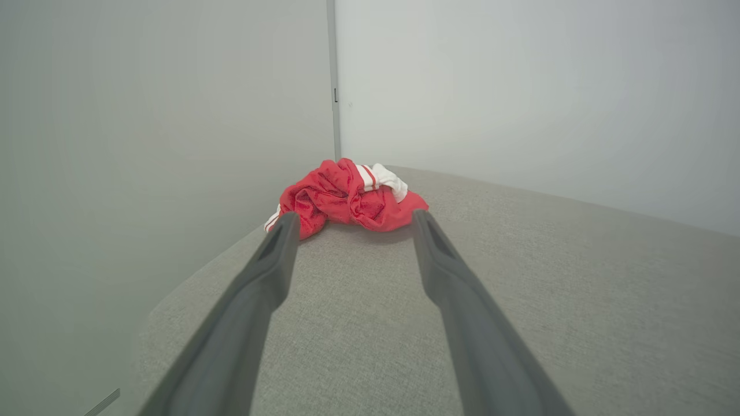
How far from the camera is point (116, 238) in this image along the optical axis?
0.407m

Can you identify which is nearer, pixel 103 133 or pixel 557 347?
pixel 557 347

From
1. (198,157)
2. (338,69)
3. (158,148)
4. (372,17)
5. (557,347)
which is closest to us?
(557,347)

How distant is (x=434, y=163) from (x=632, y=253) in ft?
1.577

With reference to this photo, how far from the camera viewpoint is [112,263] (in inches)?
16.07

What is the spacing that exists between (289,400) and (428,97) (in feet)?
2.117

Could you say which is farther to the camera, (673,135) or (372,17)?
(372,17)

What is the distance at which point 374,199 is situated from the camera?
0.321m

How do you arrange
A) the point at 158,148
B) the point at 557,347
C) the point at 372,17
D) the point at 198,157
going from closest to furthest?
the point at 557,347
the point at 158,148
the point at 198,157
the point at 372,17

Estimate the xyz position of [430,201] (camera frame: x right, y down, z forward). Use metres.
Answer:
(0.087, 0.003, 0.400)

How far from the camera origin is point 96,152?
1.191 feet

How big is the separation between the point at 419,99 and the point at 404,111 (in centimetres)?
4.9

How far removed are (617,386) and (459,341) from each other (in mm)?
216

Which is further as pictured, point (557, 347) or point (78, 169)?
point (78, 169)

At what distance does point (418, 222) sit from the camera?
0.320ft

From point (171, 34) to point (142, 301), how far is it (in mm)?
429

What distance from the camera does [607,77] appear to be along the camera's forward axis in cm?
50.1

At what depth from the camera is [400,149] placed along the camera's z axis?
0.765m

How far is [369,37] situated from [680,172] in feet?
2.299

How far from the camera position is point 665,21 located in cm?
43.2

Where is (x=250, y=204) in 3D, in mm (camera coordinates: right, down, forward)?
(-260, 11, 618)

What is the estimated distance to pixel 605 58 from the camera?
1.614ft

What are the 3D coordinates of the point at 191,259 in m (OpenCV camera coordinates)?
(-0.332, 0.113, 0.522)
